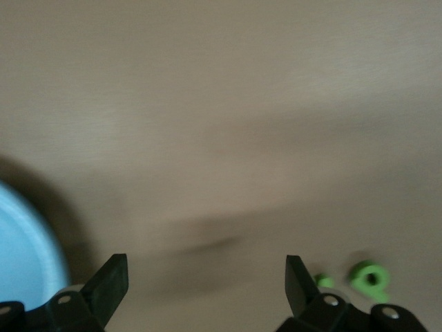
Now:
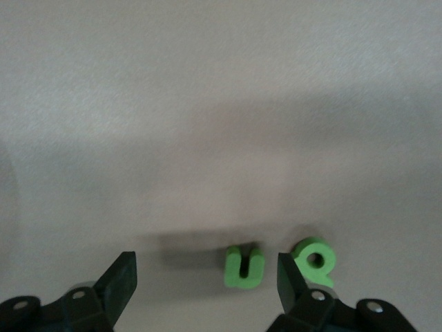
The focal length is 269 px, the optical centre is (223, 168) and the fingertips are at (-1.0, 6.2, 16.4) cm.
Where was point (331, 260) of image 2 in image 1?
[384, 279]
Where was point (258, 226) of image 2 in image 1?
[314, 251]
